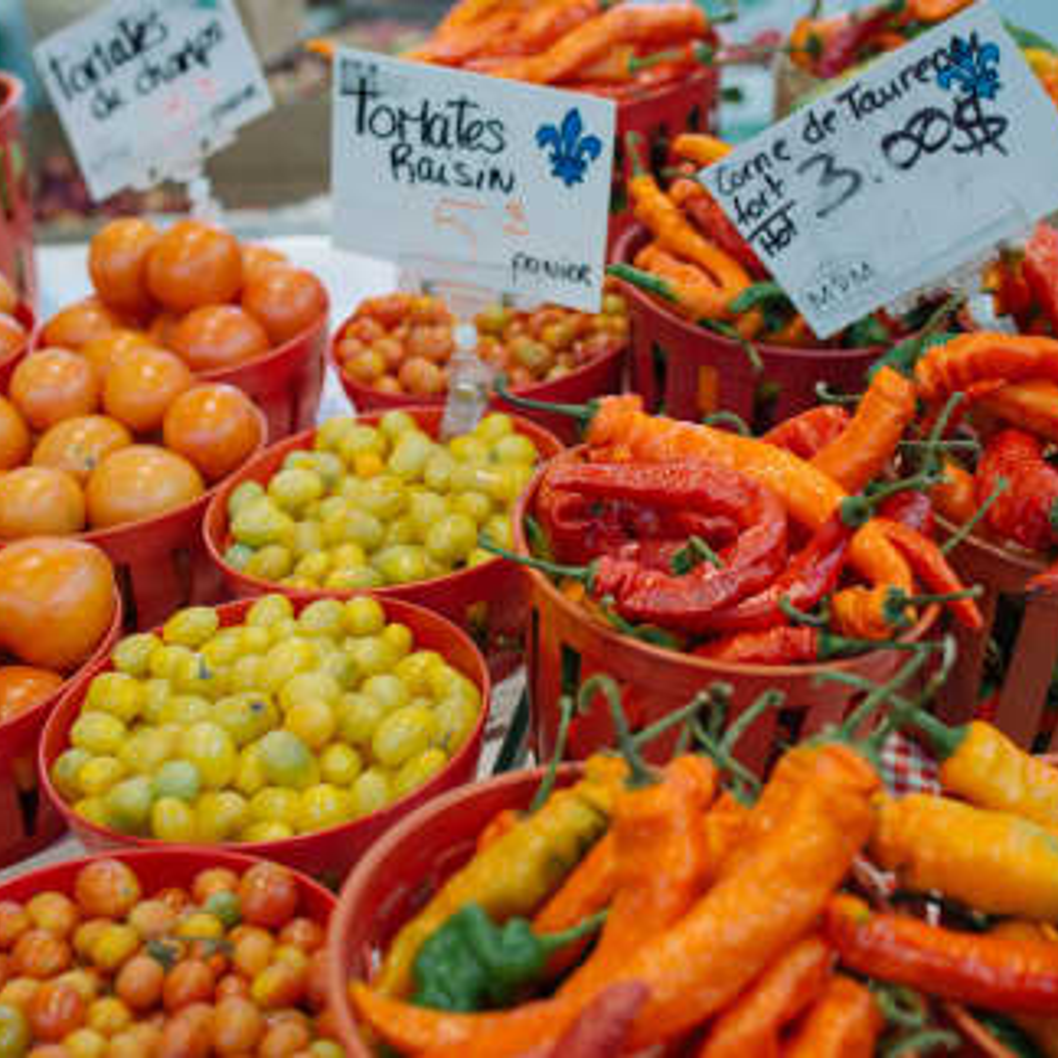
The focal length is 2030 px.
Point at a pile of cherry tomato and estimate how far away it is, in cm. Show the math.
Location: (501, 341)
Edge pixels: (334, 347), (625, 334)
Span in pixels = sqrt((625 - 334)^2 + (347 - 334)^2) = 291 px
Real span: about 13.8 cm
Depth = focal length * real span / span in pixels = 2030 * 13.8 / 291 = 96.3 cm
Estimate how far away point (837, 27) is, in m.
1.00
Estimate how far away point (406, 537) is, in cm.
83.5
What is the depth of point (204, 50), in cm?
101.8
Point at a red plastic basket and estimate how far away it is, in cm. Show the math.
Location: (311, 844)
Edge pixels: (47, 798), (488, 723)
Span in pixels = sqrt((488 - 47)^2 + (798 - 723)^2) = 447 px
Real span: about 15.1 cm
Depth = focal length * real span / span in pixels = 2030 * 15.1 / 447 = 68.6 cm
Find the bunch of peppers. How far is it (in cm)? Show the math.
Location: (749, 533)
Edge pixels: (494, 546), (932, 540)
Span in pixels = sqrt((932 - 494)^2 + (546 - 540)^2) = 438 px
Real span: about 15.4 cm
Depth = focal length * real span / span in pixels = 2030 * 15.4 / 438 = 71.4 cm
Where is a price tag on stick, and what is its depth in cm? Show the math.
Location: (471, 177)
Edge pixels: (334, 119), (605, 236)
Span in pixels = sqrt((605 - 334)^2 + (236 - 119)^2) = 295 px
Real span: about 12.6 cm
Depth = focal length * real span / span in pixels = 2030 * 12.6 / 295 = 86.7 cm
